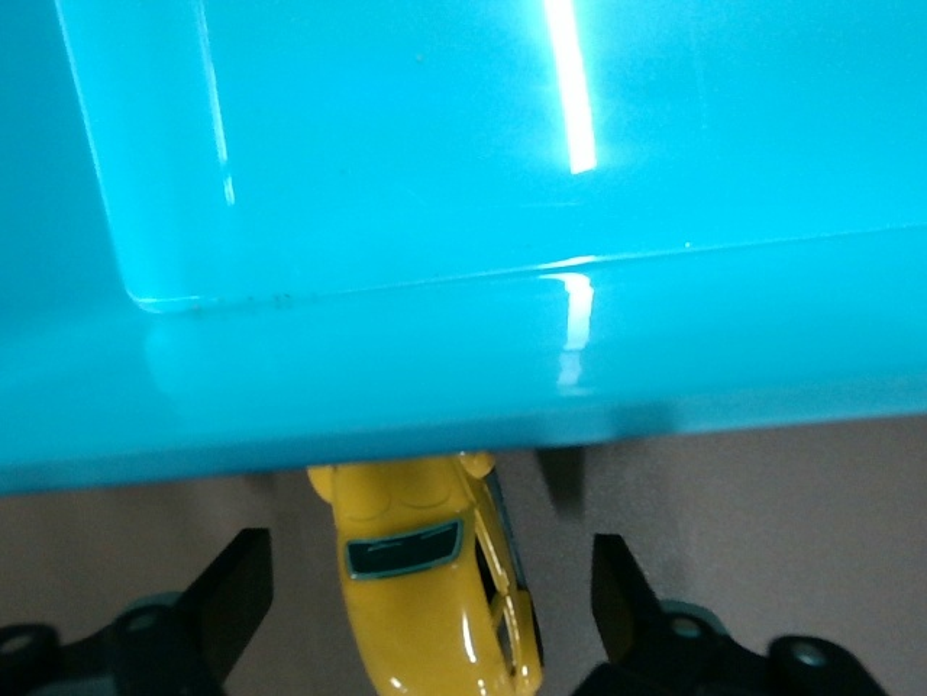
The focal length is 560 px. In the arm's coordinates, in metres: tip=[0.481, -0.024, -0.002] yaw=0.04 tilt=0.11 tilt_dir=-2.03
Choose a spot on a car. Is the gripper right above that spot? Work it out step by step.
Car: pixel (435, 580)
Where the gripper would land: (432, 566)
Error right in the image ~ 0.005 m
Error up in the image ~ 0.013 m (measured parallel to the ground, though from here the point appears below the landing spot)
Image right, in the arm's axes = (cos(yaw), sin(yaw)) = (cos(0.04), sin(0.04)) = (0.999, 0.040)
Image up, in the arm's axes = (-sin(yaw), cos(yaw)) = (-0.040, 0.999)
Move = error right * image right + error up * image up = 0.005 * (0.999, 0.040) + 0.013 * (-0.040, 0.999) = (0.004, 0.013) m
Target = tip + move = (0.481, -0.024) + (0.004, 0.013) = (0.485, -0.011) m
Length of the move = sqrt(0.004**2 + 0.013**2) = 0.014 m
Lined up (within 0.02 m)? 0.014 < 0.02, so yes
